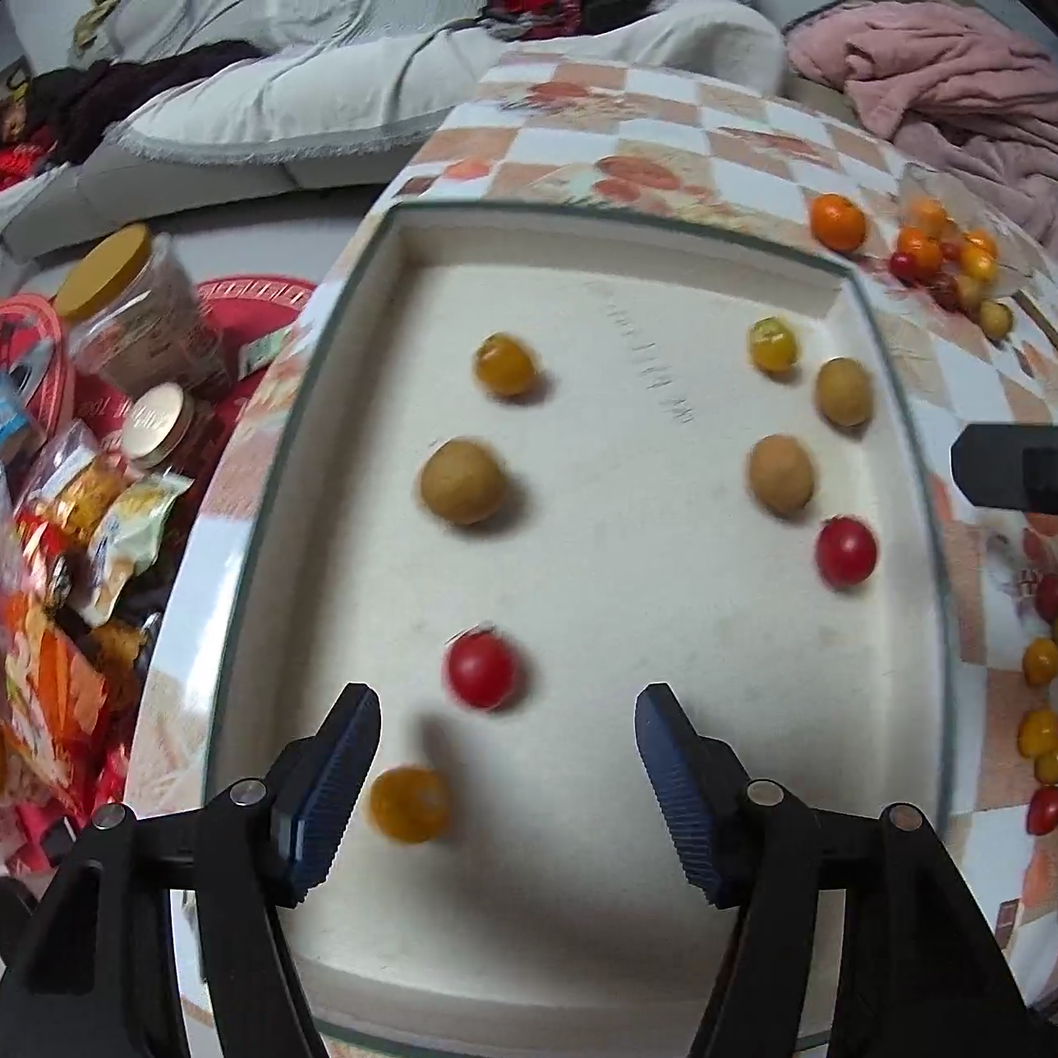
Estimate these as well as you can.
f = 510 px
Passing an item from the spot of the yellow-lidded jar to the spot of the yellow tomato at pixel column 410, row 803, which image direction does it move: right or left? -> right
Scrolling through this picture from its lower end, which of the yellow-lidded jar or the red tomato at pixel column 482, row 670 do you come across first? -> the red tomato
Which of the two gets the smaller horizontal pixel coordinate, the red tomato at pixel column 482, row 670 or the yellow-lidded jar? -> the yellow-lidded jar
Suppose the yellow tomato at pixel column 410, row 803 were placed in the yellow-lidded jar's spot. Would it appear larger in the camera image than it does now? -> no
